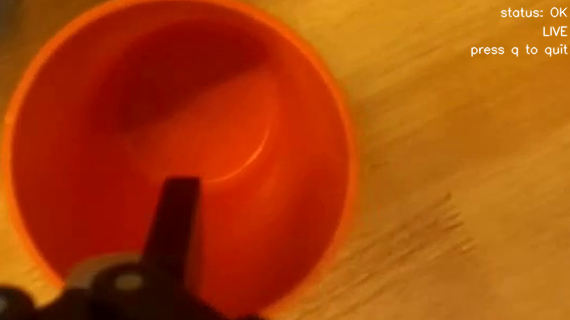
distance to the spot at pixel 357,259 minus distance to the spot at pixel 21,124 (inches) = 4
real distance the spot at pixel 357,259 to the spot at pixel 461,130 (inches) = 2
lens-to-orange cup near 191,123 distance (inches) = 10
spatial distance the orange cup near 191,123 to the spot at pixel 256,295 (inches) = 3
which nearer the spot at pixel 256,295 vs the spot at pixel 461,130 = spot at pixel 256,295
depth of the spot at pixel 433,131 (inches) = 10
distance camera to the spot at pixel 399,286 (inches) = 11
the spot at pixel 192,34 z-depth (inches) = 9
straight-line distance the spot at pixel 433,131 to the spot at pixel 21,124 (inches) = 5
